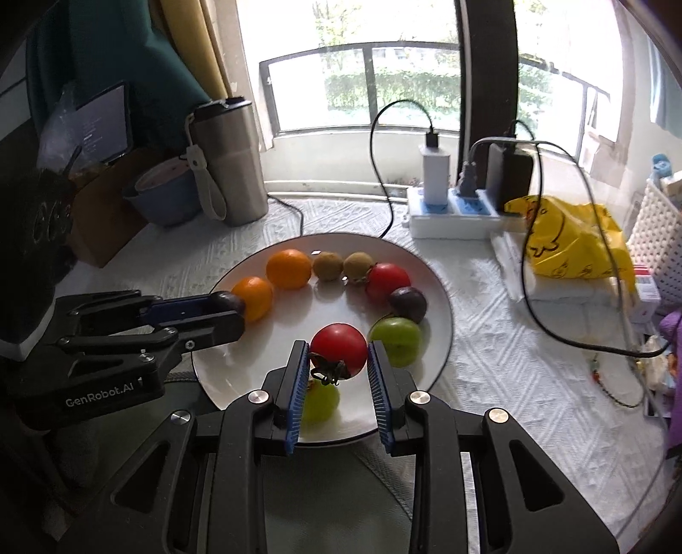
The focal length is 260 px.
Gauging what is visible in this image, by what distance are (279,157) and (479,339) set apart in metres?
1.950

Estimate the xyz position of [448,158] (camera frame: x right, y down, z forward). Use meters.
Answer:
(0.106, -0.115, 0.216)

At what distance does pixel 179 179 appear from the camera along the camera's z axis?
29.0cm

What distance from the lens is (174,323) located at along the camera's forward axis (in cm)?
11.8

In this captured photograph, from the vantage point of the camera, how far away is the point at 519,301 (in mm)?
178

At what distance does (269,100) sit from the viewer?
1.562 metres

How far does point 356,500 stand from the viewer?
10.1 cm

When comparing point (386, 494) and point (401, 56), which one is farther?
point (401, 56)

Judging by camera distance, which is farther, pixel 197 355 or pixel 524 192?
pixel 524 192

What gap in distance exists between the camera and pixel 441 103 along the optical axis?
133.6 cm

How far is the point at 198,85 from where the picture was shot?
23.8 cm

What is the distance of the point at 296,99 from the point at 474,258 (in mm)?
1886

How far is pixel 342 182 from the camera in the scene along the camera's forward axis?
177.9 centimetres

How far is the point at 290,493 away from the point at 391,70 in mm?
1884

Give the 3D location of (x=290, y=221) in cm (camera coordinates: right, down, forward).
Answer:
(-5.7, -6.9, 31.3)

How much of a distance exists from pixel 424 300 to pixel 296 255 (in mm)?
102

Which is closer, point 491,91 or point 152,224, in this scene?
point 491,91

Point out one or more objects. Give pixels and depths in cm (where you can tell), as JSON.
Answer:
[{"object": "green fruit", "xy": [322, 401], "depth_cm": 12.3}, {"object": "dark round mat", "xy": [333, 512]}, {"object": "white plate", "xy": [435, 284], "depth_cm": 17.2}, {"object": "red tomato", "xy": [339, 350], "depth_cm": 11.2}]
